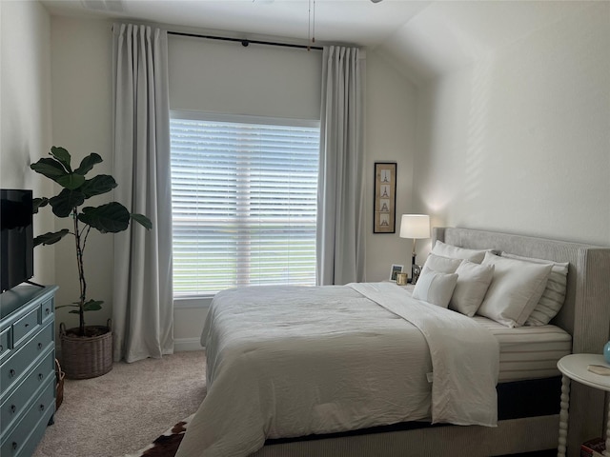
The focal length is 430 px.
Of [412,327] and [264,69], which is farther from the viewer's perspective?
[264,69]

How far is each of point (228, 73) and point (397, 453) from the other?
3.53m

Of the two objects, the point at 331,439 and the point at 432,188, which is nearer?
the point at 331,439

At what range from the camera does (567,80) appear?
2.78 m

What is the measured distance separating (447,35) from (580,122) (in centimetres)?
152

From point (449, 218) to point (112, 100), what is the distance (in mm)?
3267

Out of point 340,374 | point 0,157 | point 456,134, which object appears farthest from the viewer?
point 456,134

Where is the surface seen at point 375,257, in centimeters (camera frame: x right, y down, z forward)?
(76, 32, 472)

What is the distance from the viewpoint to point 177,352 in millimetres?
4172

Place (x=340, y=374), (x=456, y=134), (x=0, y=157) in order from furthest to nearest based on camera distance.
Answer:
(x=456, y=134), (x=0, y=157), (x=340, y=374)

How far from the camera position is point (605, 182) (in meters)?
2.51

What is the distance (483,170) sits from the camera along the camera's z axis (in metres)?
3.62

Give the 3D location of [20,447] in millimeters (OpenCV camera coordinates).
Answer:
(-1387, 1071, 2121)

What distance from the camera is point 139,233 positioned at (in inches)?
154

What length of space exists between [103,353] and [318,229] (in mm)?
2260

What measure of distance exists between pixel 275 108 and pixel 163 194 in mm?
1395

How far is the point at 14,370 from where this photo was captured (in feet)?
6.88

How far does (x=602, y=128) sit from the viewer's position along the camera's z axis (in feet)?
8.32

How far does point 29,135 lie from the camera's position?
3322 millimetres

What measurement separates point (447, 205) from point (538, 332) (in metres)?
1.85

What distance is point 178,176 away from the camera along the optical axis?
4203 mm

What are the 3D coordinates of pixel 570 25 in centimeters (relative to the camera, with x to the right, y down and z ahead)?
(168, -129, 275)

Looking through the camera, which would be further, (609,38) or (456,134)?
(456,134)
